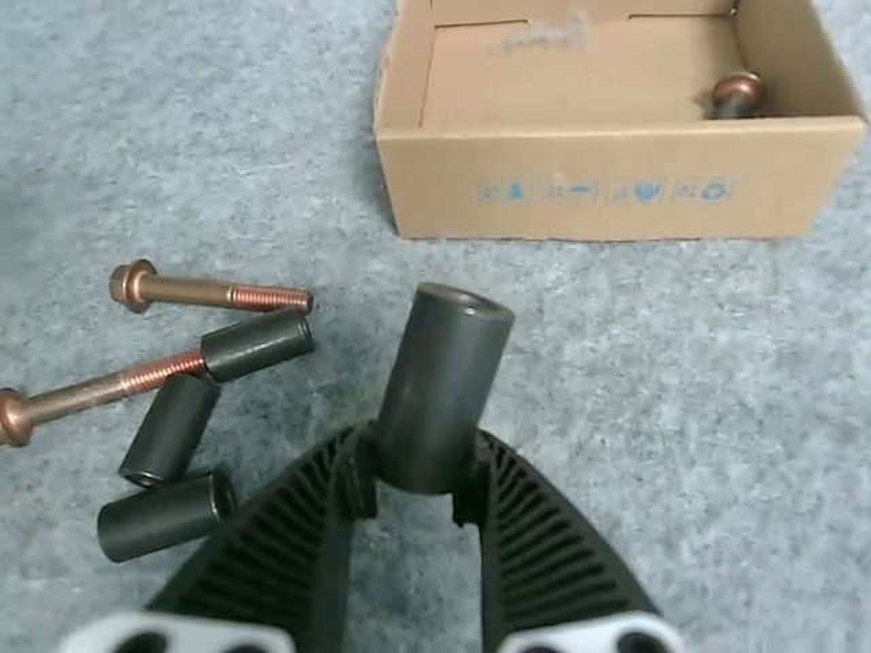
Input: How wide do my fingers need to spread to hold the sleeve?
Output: around 1.8 centimetres
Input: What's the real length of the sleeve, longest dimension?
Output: around 3.8 centimetres
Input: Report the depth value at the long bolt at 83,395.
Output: around 20.8 centimetres
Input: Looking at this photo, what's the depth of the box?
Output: around 21.1 centimetres
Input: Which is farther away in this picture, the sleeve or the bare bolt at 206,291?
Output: the bare bolt
